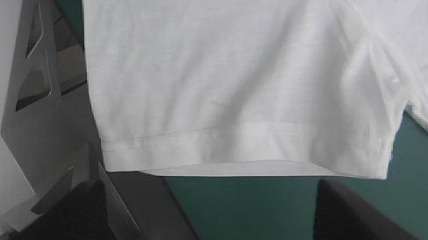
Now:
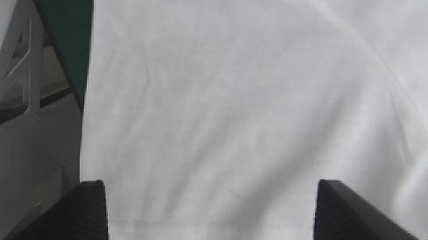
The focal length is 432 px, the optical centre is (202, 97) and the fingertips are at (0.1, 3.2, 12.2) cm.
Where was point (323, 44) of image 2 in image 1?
out of view
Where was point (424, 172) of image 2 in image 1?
[365, 57]
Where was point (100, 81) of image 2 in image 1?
[94, 29]
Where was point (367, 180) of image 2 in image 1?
[320, 73]
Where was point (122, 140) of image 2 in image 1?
[120, 74]
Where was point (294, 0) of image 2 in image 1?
out of view
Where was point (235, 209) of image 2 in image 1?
[218, 115]
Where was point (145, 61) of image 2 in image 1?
[128, 8]
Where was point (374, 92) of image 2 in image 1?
[317, 1]
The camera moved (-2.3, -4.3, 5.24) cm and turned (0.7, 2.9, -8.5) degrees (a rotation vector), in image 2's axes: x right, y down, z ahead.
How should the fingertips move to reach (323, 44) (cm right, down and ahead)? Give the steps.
In image 1: out of view, so can't triangulate
Estimated depth ~ 21.7 cm
Right of the camera = (x - centre x) * depth / focal length = (323 - 202) * 21.7 / 432 = 6.1 cm
Down from the camera = (y - centre y) * depth / focal length = (44 - 97) * 21.7 / 432 = -2.7 cm
From the fingertips = (right, down, depth) - fingertips = (6.1, -2.7, 21.7) - (0.1, 3.2, 12.2) = (6.0, -5.9, 9.5) cm
If I closed now, would that point be between the fingertips? no
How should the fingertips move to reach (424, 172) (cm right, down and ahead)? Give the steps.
In image 1: (365, 57)
Lens distortion: small
With the camera's turn undone = (365, 57) rotated by (-0.7, -2.9, 8.5) degrees = (344, 85)
Disparity in y = 85 - 172 = -87 px
Pixels from centre = 85 - 97 = -12 px
Depth = (focal length * move down - pixels from centre * move ahead) / disparity = (432 * (-4.3) - (-12) * 5.24) / (-87) = (-1857.6 - (-62.88)) / (-87) = -1794.72 / (-87) = 20.6 cm
Right of the camera = (x - centre x) * depth / focal length = (424 - 202) * 20.6 / 432 = 10.6 cm
Down from the camera = (y - centre y) * depth / focal length = (172 - 97) * 20.6 / 432 = 3.6 cm
From the fingertips = (right, down, depth) - fingertips = (10.6, 3.6, 20.6) - (0.1, 3.2, 12.2) = (10.5, 0.4, 8.4) cm
If I closed now, would that point be between the fingertips? no
